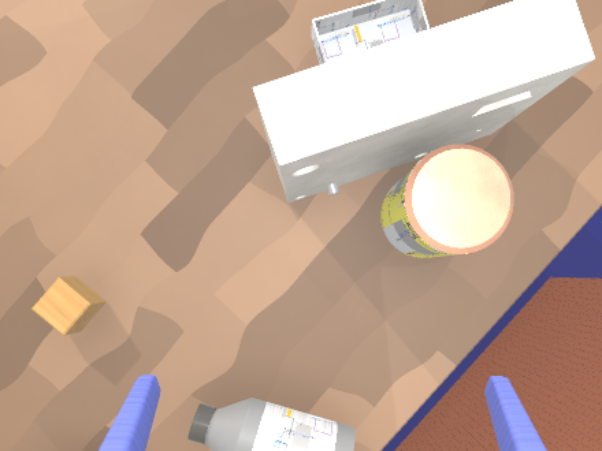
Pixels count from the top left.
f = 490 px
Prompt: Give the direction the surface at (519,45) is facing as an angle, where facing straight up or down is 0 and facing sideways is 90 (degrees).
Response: 0°

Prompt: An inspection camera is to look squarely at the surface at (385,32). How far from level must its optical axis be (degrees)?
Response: 90°

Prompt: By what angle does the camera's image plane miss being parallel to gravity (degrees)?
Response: 85°

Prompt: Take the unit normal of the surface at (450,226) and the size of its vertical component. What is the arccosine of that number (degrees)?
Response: 0°

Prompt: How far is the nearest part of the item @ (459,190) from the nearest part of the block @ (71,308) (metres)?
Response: 0.248 m

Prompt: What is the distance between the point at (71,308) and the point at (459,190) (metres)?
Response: 0.310 m

